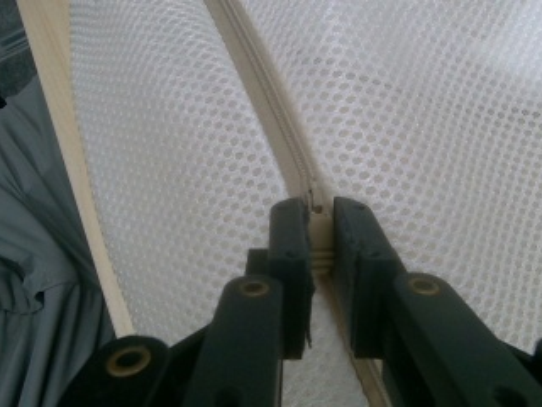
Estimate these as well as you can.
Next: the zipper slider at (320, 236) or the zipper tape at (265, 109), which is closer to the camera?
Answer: The zipper slider.
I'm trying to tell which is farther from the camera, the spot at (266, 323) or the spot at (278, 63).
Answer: The spot at (278, 63).
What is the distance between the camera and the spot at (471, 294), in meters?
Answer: 0.121 m.
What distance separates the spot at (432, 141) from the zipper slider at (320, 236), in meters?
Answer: 0.071 m.
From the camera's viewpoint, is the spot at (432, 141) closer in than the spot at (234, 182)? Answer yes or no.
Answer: No.
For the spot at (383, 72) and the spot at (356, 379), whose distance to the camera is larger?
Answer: The spot at (383, 72).
